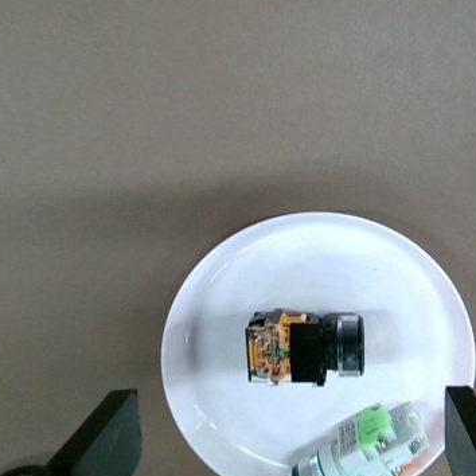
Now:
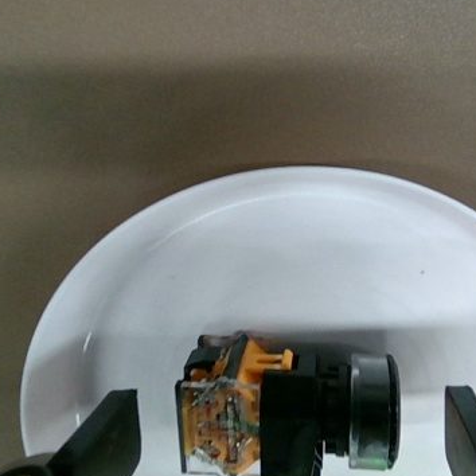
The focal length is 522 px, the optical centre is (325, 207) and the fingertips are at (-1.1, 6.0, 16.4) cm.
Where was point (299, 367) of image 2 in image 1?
[310, 321]
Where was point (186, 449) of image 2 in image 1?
[251, 367]
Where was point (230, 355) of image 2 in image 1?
[273, 318]
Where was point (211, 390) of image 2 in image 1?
[264, 331]
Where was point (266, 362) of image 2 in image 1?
[292, 319]
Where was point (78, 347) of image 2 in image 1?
[189, 321]
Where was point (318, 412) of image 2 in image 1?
[320, 343]
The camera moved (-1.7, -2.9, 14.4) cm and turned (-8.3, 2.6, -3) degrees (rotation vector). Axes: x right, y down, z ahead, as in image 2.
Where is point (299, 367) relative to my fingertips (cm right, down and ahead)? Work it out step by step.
Match in image 1: (310, 321)
Lens distortion: small
With the camera's turn undone = (310, 321) rotated by (8.3, -2.6, 3) degrees = (283, 242)
Shift in y = 242 - 367 = -125 px
Pixels from centre = 242 - 207 = 35 px
Depth = (focal length * move down - pixels from centre * move ahead) / shift = (522 * (-2.9) - 35 * 14.4) / (-125) = (-1513.8 - 504) / (-125) = -2017.8 / (-125) = 16.1 cm
Right of the camera = (x - centre x) * depth / focal length = (299 - 325) * 16.1 / 522 = -0.8 cm
Down from the camera = (y - centre y) * depth / focal length = (367 - 207) * 16.1 / 522 = 4.9 cm
From the fingertips = (right, down, depth) - fingertips = (-0.8, 4.9, 16.1) - (-1.1, 6.0, 16.4) = (0.3, -1.1, -0.3) cm
If I closed now, would that point be between the fingertips? maybe
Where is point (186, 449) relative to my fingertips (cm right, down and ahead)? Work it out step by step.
Match in image 1: (251, 367)
Lens distortion: small
With the camera's turn undone = (251, 367) rotated by (8.3, -2.6, 3) degrees = (223, 284)
Shift in y = 284 - 449 = -165 px
Pixels from centre = 284 - 207 = 77 px
Depth = (focal length * move down - pixels from centre * move ahead) / shift = (522 * (-2.9) - 77 * 14.4) / (-165) = (-1513.8 - 1108.8) / (-165) = -2622.6 / (-165) = 15.9 cm
Right of the camera = (x - centre x) * depth / focal length = (186 - 325) * 15.9 / 522 = -4.2 cm
Down from the camera = (y - centre y) * depth / focal length = (449 - 207) * 15.9 / 522 = 7.4 cm
From the fingertips = (right, down, depth) - fingertips = (-4.2, 7.4, 15.9) - (-1.1, 6.0, 16.4) = (-3.1, 1.4, -0.5) cm
If I closed now, would that point be between the fingertips? maybe
